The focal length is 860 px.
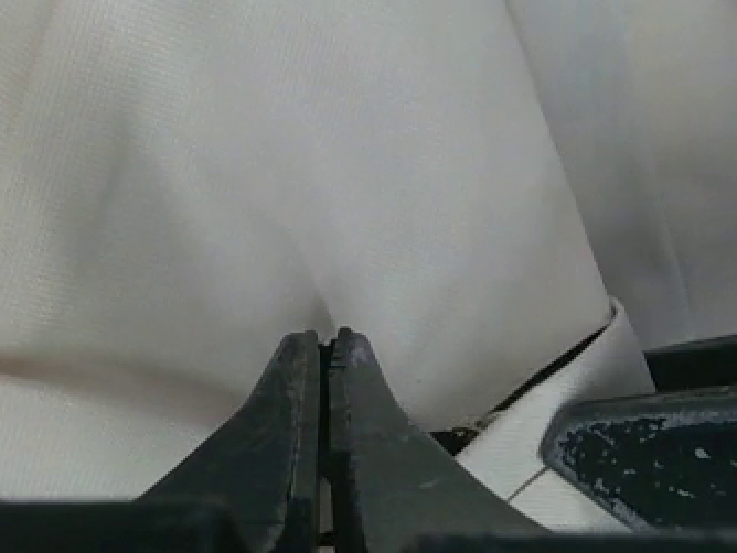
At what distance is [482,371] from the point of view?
17.1 cm

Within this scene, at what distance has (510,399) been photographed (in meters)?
0.172

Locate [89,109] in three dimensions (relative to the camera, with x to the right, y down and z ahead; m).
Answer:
(-0.051, -0.031, 0.155)

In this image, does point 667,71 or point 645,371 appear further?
point 667,71

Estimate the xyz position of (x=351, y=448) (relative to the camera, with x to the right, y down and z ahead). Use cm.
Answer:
(-0.2, 1.9, 9.4)

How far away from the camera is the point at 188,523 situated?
0.120 ft

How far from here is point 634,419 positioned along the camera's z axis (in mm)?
148

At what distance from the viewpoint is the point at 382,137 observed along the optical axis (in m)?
0.164

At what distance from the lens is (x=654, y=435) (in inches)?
5.77

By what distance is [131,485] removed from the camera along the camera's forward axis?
164mm

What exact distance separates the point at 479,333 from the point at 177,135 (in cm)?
7.0

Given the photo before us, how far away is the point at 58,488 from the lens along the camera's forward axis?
163 mm

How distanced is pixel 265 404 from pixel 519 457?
0.071m

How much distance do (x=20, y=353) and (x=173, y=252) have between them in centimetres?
3.5

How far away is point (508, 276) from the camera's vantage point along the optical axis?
17.3cm

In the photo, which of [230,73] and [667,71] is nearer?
[230,73]

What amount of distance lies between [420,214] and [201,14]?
0.182 ft

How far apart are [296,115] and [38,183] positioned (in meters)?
0.050

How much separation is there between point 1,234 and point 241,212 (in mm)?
45

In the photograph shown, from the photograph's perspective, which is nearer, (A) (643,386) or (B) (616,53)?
(A) (643,386)

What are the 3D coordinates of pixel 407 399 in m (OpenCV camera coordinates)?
(0.007, 0.024, 0.168)
